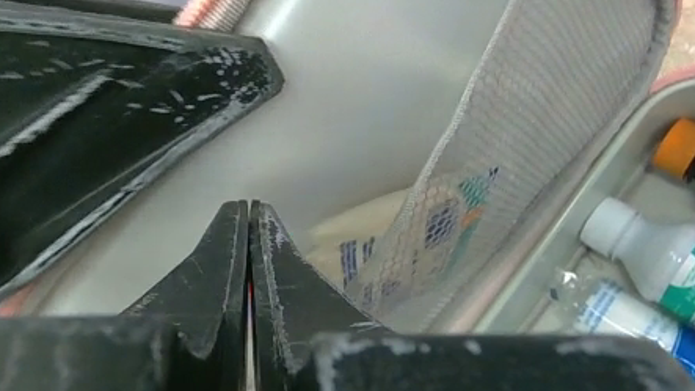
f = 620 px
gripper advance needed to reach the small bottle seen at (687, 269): 5.4cm.
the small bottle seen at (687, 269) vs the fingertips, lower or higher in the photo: Lower.
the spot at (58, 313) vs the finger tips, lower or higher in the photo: Lower.
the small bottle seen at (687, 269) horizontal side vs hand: Right.
